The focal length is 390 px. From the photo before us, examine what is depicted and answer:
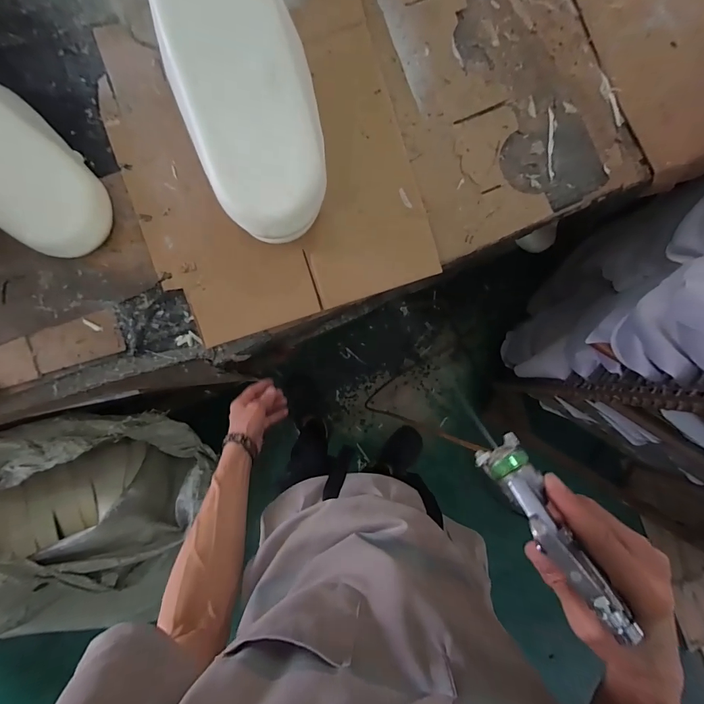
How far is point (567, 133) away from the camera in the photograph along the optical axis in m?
0.79

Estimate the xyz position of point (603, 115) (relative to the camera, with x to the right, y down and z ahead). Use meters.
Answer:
(0.522, -0.491, 0.800)

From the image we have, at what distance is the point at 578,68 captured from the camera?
0.80 m

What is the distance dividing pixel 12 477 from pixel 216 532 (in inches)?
27.71

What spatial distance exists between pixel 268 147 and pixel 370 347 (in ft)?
3.25

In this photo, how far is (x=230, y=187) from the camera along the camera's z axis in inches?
22.19

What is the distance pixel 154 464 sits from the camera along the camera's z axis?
1033 millimetres

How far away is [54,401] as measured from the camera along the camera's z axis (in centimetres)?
77.5

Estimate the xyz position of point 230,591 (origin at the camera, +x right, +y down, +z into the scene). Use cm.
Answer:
(-14.2, 28.1, 45.2)

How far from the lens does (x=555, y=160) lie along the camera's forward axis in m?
0.78

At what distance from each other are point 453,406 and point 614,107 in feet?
3.27

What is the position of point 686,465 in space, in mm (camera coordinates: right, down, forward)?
(924, 313, 1065)

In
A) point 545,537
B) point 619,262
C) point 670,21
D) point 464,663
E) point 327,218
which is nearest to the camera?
point 545,537

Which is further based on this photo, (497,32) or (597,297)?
(597,297)

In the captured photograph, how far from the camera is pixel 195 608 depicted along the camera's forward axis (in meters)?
0.41

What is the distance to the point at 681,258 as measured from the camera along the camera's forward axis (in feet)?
2.80

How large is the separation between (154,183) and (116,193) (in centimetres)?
6.9

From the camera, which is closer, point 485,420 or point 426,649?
point 426,649

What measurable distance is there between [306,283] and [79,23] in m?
0.62

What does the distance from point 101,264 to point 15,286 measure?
0.512 feet

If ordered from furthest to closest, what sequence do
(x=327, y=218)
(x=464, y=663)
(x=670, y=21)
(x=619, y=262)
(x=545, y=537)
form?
(x=619, y=262) > (x=670, y=21) > (x=327, y=218) > (x=464, y=663) > (x=545, y=537)

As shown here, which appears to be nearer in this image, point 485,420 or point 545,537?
point 545,537

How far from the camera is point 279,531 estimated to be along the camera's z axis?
0.49 metres
